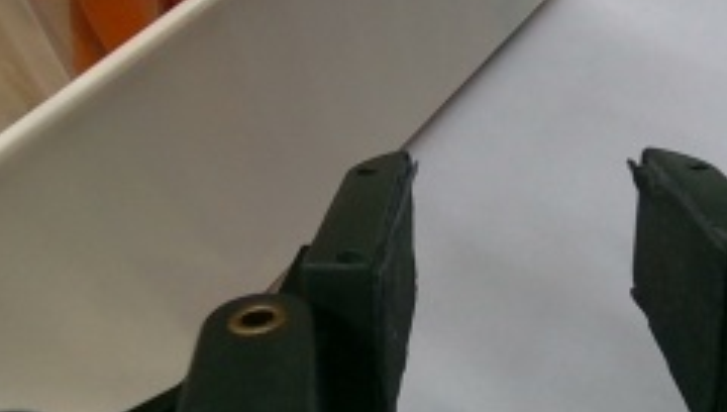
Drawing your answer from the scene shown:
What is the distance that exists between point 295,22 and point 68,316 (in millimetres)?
67

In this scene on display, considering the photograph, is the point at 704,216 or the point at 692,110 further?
the point at 692,110

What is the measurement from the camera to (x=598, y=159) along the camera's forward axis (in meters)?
0.186

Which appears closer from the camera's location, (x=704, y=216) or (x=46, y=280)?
(x=704, y=216)

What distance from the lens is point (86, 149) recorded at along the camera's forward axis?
110mm

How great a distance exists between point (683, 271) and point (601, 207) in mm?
102

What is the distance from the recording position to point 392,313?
0.256 feet

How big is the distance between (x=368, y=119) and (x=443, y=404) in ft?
0.236

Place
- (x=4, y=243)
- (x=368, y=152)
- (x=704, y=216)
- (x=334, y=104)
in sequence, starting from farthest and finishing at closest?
(x=368, y=152) > (x=334, y=104) > (x=4, y=243) > (x=704, y=216)

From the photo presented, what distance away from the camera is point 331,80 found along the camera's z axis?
0.149 m

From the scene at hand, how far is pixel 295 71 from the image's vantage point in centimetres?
13.7

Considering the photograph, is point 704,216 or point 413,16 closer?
point 704,216

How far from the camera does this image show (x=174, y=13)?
0.110 m

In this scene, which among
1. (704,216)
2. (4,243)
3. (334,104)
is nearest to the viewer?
(704,216)

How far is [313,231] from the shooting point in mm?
178

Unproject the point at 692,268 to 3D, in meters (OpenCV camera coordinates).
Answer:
(0.040, 0.008, 0.077)

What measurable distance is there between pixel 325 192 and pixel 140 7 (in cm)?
6.7

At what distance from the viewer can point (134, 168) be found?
11.9 cm

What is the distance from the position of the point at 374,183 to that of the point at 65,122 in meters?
0.047

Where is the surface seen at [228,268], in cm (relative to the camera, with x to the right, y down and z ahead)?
(-2.9, 1.4, 15.7)

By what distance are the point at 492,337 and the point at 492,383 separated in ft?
0.037

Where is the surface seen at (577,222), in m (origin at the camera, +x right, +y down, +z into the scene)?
(0.059, 0.005, 0.175)

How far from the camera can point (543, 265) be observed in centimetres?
17.1
